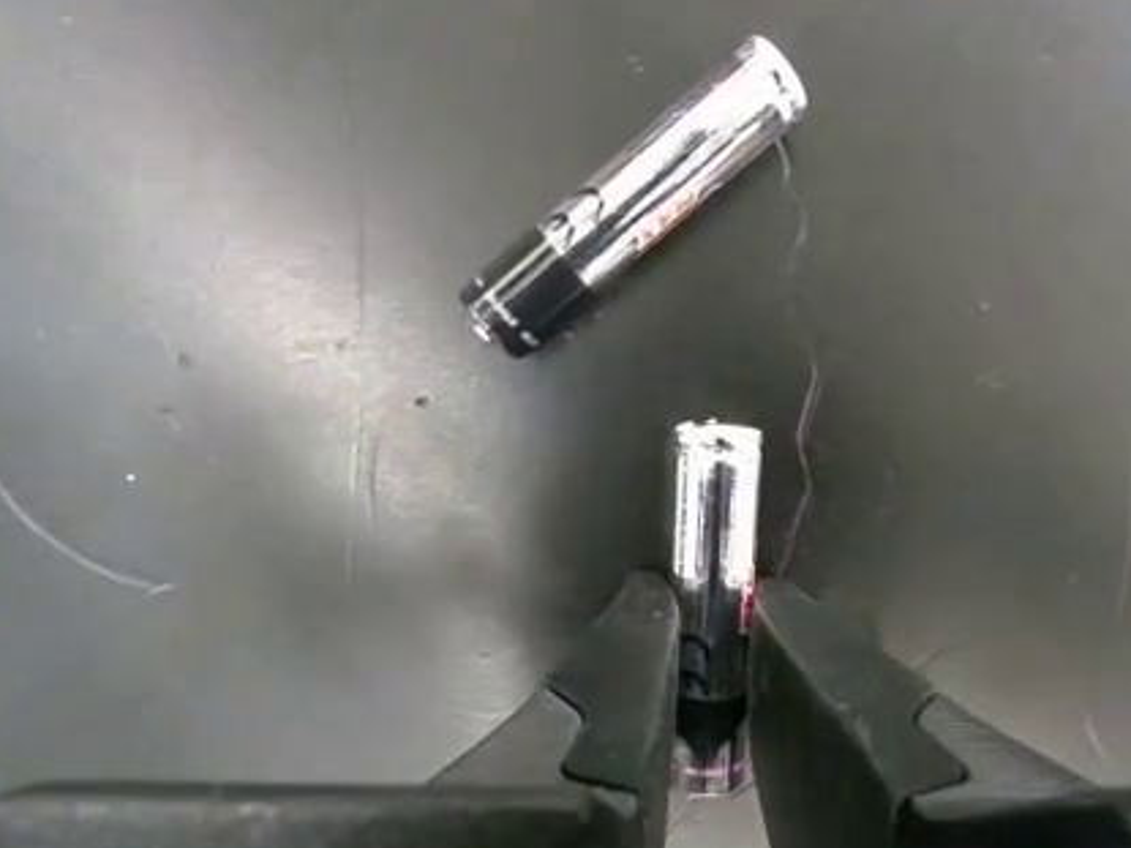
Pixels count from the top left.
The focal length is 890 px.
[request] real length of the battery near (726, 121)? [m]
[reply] 0.046 metres.
